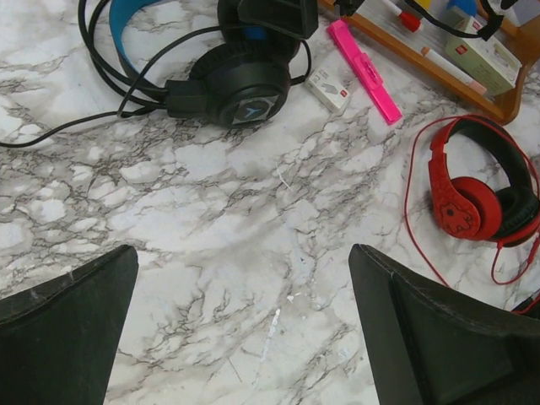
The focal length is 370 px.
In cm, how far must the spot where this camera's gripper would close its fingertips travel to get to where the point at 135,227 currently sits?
25.3

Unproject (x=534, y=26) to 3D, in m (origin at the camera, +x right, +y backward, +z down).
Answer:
(0.414, -0.577, -0.276)

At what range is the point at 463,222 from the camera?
462 mm

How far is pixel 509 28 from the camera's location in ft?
1.970

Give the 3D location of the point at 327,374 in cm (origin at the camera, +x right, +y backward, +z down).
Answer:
(6.7, -41.9, 19.8)

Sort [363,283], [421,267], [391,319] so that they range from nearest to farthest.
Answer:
[391,319] → [363,283] → [421,267]

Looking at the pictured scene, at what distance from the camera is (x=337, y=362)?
1.398ft

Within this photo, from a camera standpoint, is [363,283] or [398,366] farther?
[363,283]

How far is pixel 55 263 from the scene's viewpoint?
336 millimetres

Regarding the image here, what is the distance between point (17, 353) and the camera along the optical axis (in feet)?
0.241

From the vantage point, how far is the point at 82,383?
0.328 ft

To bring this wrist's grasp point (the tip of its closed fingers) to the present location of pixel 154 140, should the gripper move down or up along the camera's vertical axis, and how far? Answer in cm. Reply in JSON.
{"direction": "up", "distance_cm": 8.7}

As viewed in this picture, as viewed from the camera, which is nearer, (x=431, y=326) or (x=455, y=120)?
(x=431, y=326)

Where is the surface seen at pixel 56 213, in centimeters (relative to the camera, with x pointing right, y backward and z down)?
(-20.5, -34.3, 1.0)

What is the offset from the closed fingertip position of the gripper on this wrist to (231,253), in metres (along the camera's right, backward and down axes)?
(-0.032, -0.252, 0.036)

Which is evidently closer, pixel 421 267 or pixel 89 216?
pixel 89 216

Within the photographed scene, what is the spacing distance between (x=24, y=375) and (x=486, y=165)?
2.102ft

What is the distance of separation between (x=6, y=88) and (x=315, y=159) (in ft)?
1.108

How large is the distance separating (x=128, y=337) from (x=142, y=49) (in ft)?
1.003

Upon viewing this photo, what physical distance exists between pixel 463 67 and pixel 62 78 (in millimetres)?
544

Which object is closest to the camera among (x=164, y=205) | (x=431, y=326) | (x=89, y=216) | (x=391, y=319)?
(x=431, y=326)

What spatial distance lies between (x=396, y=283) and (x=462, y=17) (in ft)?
1.947

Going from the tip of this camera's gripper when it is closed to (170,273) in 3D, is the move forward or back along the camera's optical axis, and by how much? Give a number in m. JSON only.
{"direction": "forward", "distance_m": 0.224}

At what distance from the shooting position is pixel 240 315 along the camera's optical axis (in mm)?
393

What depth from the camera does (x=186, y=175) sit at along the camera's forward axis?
39.6cm

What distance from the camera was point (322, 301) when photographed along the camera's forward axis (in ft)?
1.417
